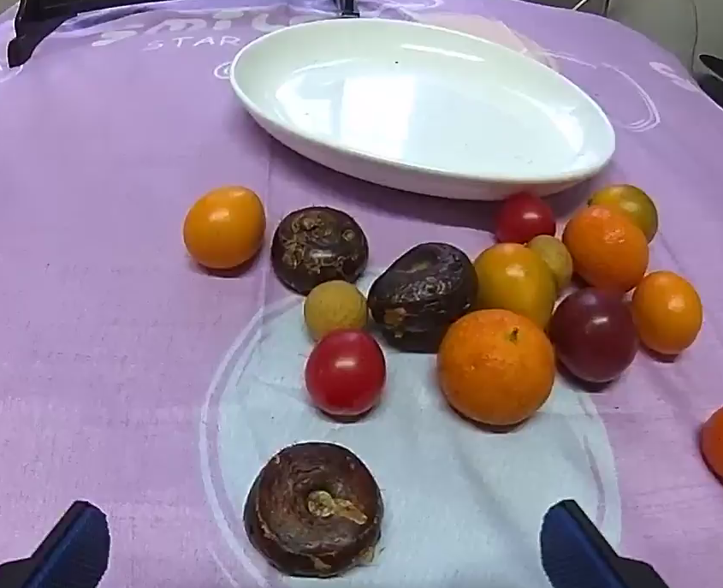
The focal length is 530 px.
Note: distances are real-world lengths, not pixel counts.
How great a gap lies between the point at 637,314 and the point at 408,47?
0.30 meters

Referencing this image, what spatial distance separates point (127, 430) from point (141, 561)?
50 millimetres

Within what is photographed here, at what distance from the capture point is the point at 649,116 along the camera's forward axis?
0.41 meters

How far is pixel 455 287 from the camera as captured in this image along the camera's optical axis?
0.643ft

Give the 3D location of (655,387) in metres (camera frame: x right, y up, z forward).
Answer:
(0.136, -0.039, 0.212)

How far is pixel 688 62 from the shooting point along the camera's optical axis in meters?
1.13

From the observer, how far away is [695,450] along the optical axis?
19.0cm

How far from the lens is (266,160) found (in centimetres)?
29.4

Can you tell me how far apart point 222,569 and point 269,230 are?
159mm

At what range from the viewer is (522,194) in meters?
0.26

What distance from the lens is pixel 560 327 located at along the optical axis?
0.661 feet

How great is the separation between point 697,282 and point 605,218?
0.307ft

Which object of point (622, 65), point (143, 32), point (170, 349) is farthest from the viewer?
point (622, 65)

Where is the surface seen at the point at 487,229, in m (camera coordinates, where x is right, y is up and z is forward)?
(0.067, 0.035, 0.273)

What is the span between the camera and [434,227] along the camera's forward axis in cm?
26.8

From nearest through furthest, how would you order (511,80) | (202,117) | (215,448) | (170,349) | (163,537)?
(163,537) < (215,448) < (170,349) < (202,117) < (511,80)

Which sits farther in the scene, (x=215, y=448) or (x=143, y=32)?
(x=143, y=32)

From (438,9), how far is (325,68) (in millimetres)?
233

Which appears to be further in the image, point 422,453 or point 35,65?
point 35,65

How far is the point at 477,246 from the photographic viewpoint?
0.861 ft

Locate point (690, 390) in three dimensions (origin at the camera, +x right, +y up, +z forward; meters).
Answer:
(0.159, -0.041, 0.214)

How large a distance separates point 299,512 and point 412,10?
0.53m

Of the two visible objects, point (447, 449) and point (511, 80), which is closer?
point (447, 449)
